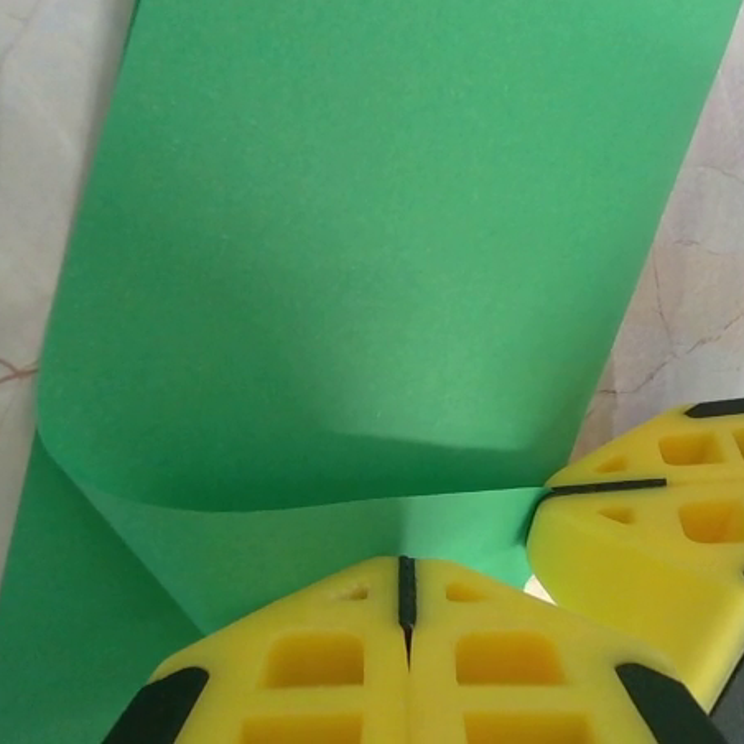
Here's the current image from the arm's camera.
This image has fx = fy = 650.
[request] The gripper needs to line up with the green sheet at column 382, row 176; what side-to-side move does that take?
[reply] 0.004 m left, approximately.
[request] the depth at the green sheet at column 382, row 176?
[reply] I'd say 0.085 m.
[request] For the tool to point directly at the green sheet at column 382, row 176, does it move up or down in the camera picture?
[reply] Up.
